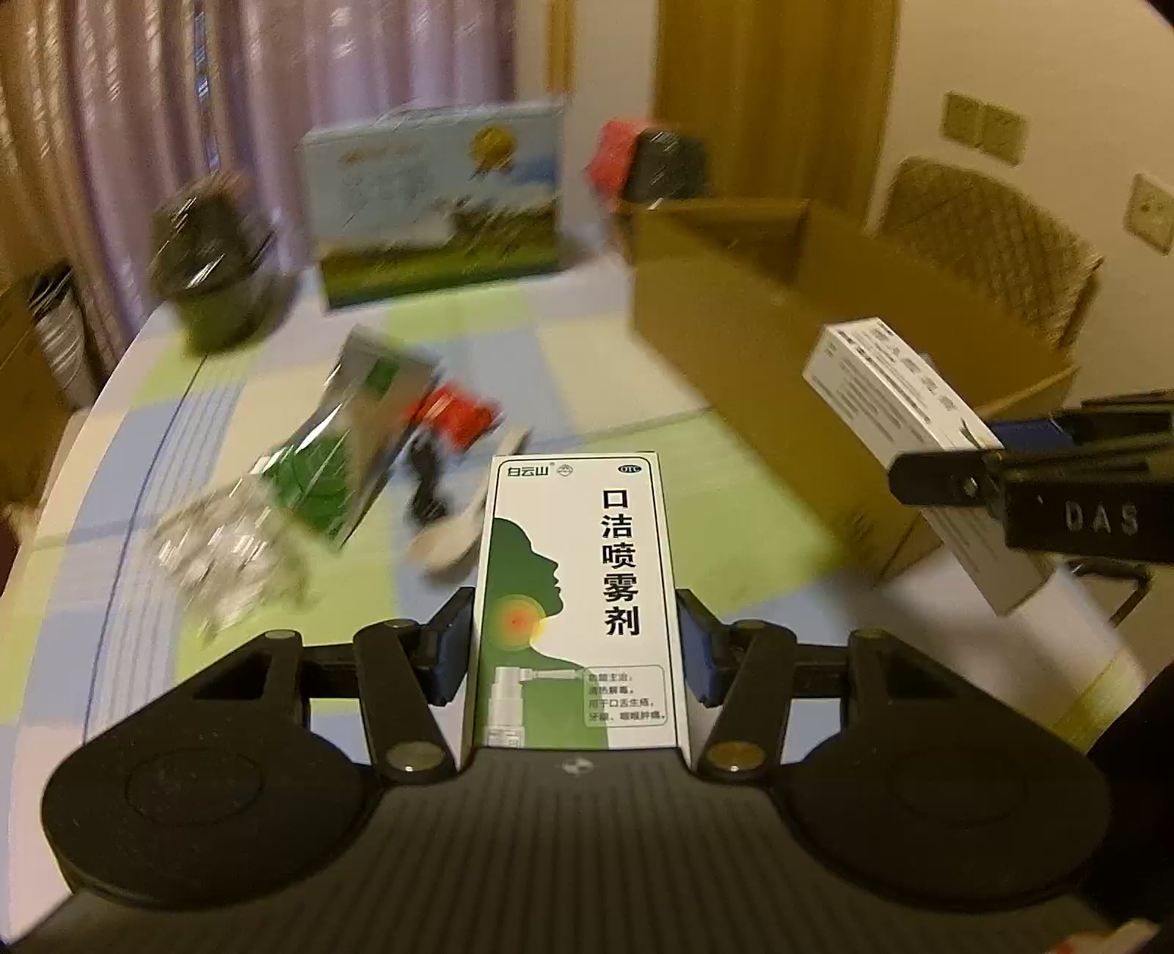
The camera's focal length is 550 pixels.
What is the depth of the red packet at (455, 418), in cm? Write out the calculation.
Real size ≈ 4.0 cm
Opposite edges: (439, 435), (476, 396)
Apparent size = √((476 - 439)² + (435 - 396)²) = 54 px
Depth = focal length × real size / apparent size = 550 × 4.0 / 54 = 40.7 cm
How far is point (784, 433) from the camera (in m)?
0.349
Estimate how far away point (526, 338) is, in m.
0.511
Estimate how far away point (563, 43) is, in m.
0.849
